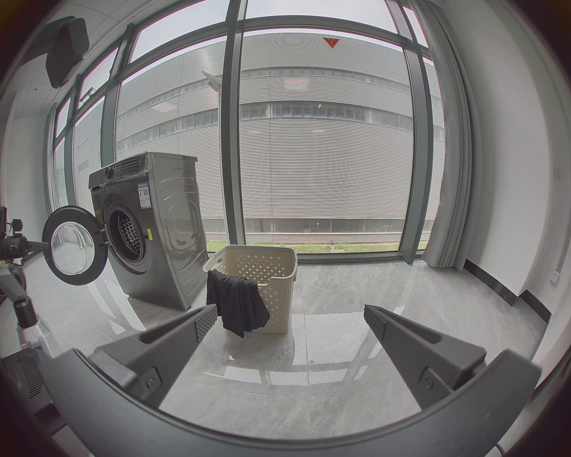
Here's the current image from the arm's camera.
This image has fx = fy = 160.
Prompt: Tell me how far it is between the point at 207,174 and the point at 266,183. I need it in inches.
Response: 18.7 in.

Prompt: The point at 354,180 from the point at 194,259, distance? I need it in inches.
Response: 48.6 in.

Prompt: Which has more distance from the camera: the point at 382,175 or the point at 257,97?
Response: The point at 382,175.

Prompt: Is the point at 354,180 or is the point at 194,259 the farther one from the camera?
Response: The point at 354,180.

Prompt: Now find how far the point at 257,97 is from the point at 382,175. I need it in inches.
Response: 43.4 in.

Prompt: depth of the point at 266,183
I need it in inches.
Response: 44.3 in.

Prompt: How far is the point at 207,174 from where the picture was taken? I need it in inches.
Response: 43.7 in.

